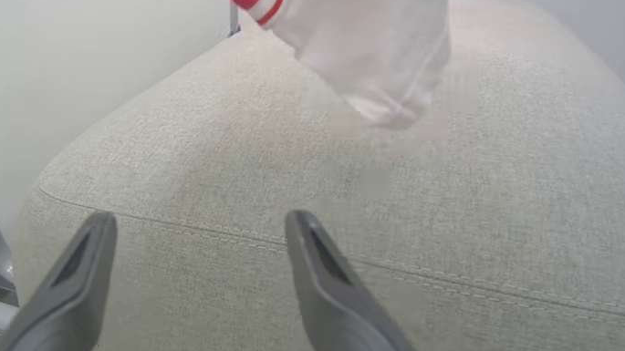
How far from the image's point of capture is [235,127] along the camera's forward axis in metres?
0.375

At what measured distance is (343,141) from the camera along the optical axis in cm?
35.0

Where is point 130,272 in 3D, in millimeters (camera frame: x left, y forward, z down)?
(128, 300, 70)

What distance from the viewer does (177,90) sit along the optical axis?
467 mm

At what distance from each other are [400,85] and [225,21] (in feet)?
4.070

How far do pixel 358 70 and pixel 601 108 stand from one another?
25.9 cm

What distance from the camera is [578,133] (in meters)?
0.370

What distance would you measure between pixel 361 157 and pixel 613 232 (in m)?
0.149

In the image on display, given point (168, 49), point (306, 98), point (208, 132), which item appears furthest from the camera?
point (168, 49)

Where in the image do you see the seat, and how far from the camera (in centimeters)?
[542, 197], 30.3 centimeters

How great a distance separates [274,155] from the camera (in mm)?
338

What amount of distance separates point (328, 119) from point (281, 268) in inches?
5.82

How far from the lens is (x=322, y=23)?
9.75 inches

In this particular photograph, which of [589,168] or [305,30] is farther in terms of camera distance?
[589,168]

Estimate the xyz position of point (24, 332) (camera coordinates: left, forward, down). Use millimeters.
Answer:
(46, 63, 25)

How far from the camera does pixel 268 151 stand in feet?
1.122

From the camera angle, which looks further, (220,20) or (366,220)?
(220,20)

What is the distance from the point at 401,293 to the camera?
267 millimetres
